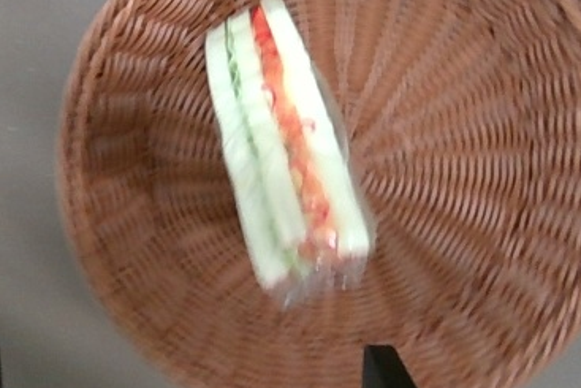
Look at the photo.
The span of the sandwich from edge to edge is 5.3 cm.
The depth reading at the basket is 34.6 cm.
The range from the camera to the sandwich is 26.7 cm.
